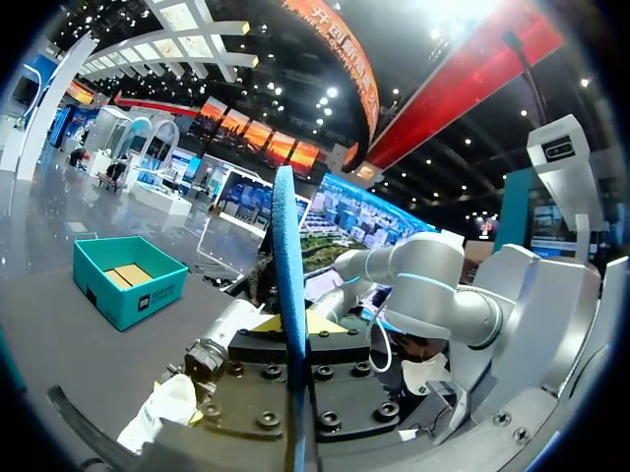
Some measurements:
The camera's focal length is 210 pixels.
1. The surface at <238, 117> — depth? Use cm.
635.0 cm or so.
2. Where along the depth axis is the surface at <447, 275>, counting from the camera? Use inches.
11.3 in.
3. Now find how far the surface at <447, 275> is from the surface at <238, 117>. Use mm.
Just about 7868 mm.
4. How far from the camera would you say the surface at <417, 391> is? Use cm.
It's 122.8 cm away.
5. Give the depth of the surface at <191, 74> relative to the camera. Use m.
Roughly 4.551 m.
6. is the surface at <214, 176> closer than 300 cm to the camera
No.
